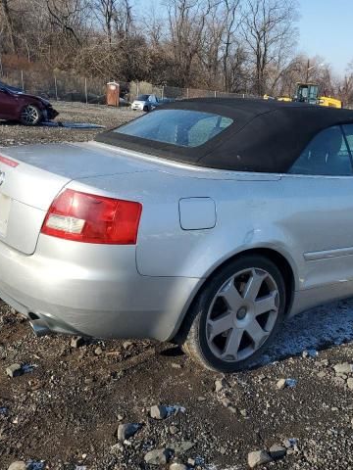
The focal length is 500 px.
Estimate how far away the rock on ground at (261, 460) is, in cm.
226.4
